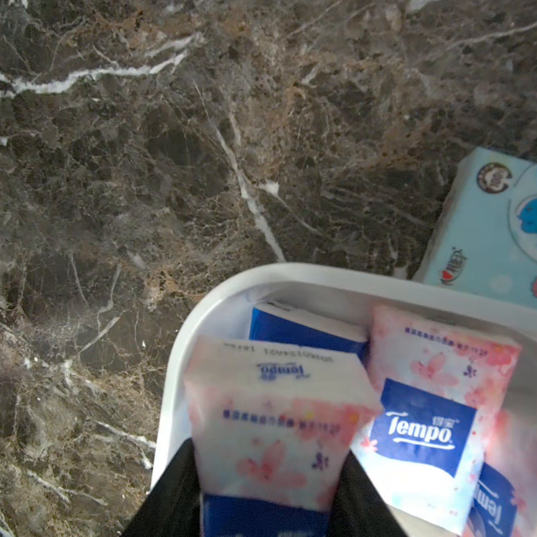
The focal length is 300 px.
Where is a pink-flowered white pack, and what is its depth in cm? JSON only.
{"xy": [283, 403], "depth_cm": 7.1}
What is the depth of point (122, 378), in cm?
20.9
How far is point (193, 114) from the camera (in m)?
0.179
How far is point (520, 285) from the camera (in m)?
0.110
